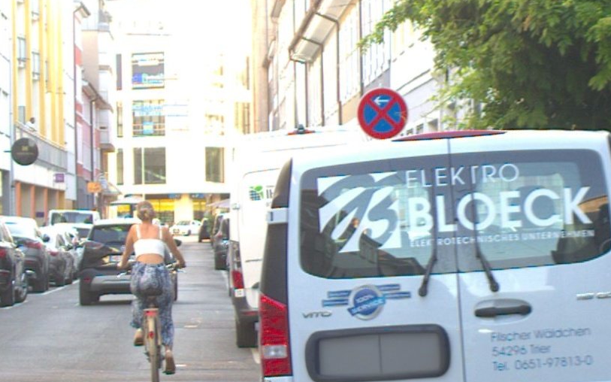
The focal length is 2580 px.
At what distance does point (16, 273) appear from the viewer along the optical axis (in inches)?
1841

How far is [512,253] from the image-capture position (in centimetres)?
1122

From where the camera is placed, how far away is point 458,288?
11191mm

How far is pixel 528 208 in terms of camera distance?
11205 mm

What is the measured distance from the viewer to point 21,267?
153 feet

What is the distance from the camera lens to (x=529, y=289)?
11184mm

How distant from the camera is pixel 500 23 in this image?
2081cm

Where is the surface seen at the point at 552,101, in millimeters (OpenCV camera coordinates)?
(2032, -734, 21225)

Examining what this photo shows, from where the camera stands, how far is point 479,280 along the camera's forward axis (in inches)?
441

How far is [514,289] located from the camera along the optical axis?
36.5ft
